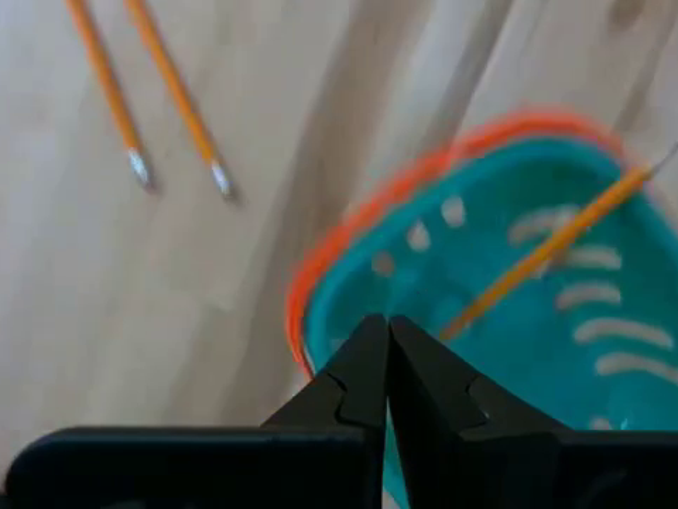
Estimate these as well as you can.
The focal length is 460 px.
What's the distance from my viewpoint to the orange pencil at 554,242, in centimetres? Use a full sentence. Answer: The orange pencil at 554,242 has a depth from the camera of 27.3 cm.
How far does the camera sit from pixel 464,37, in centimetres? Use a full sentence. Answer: Pixel 464,37 is at a depth of 26.4 cm.
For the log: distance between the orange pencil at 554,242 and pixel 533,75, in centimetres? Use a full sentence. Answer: distance from the orange pencil at 554,242 to pixel 533,75 is roughly 9.9 cm
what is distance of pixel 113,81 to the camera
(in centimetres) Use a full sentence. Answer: Pixel 113,81 has a depth from the camera of 27.1 cm.
